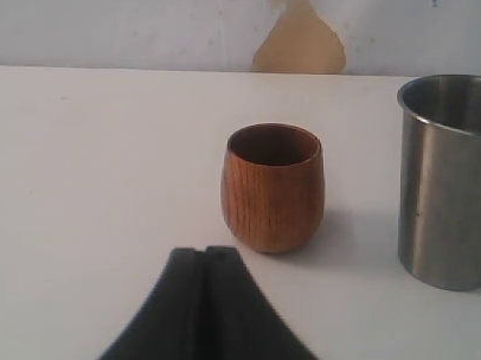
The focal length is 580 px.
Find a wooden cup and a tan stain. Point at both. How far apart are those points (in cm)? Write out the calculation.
Wooden cup: pixel (273, 173), depth ≈ 39.1 cm
Tan stain: pixel (302, 44), depth ≈ 68.3 cm
Offset in the image plane ≈ 14.7 cm
Depth offset = 68.3 - 39.1 = 29.2 cm
Distance = √(offset in the image plane² + depth offset²) = √(14.7² + 29.2²) = 32.7 cm
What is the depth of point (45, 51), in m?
0.735
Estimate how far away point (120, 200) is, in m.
0.484
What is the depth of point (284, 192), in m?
0.396
